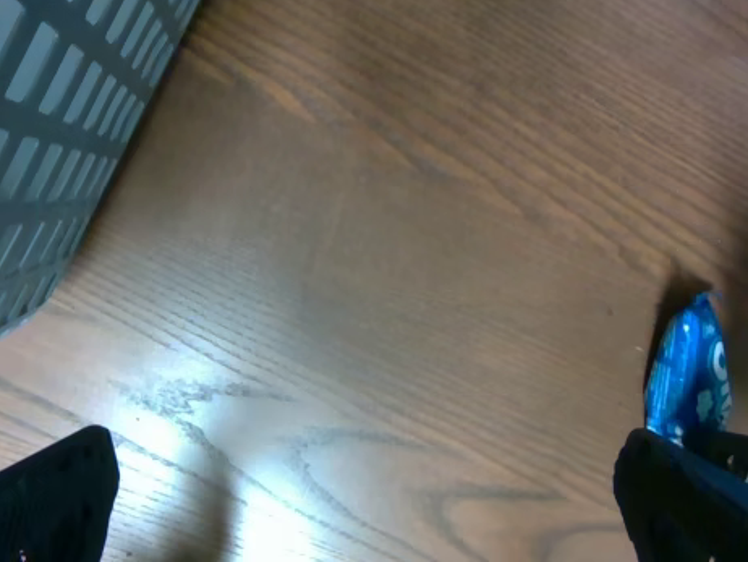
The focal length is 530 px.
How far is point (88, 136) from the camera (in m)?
0.24
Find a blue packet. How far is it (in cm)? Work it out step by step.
Position in the image: (688, 399)
Opposite edges: (682, 309), (690, 429)
Apparent size = √((690 - 682)² + (429 - 309)²) = 120 px
True size ≈ 8.8 cm
Depth = focal length × true size / apparent size = 530 × 8.8 / 120 = 38.9 cm
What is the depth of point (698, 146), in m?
0.39
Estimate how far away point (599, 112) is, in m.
0.38
